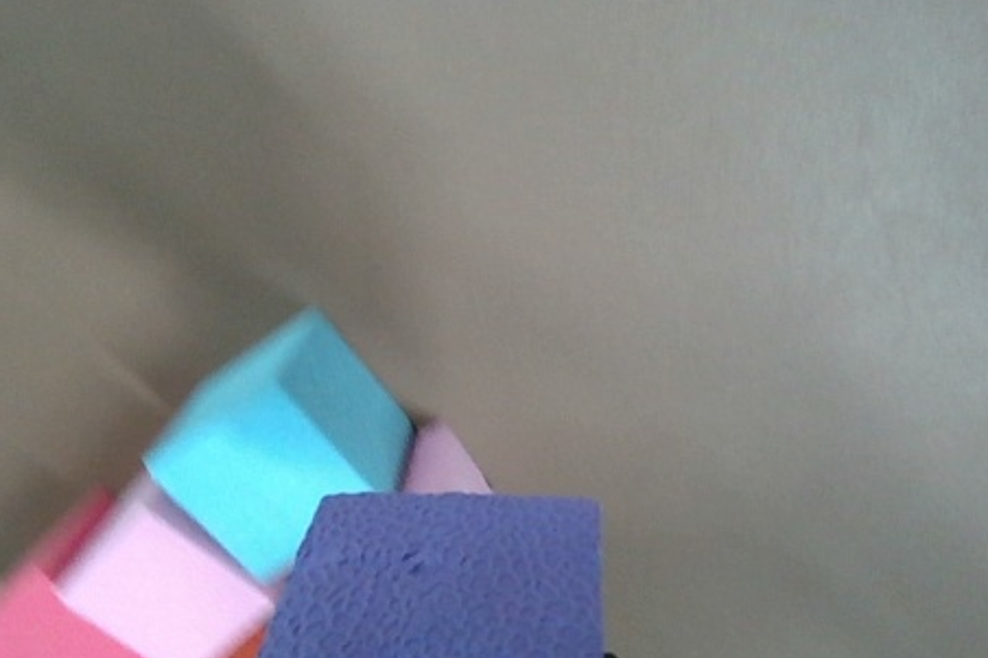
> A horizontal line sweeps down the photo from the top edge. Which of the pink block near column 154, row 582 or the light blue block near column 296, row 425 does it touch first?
the light blue block
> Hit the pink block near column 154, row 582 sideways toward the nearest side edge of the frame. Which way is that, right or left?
left
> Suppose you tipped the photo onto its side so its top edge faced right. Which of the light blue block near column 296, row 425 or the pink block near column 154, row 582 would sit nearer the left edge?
the pink block
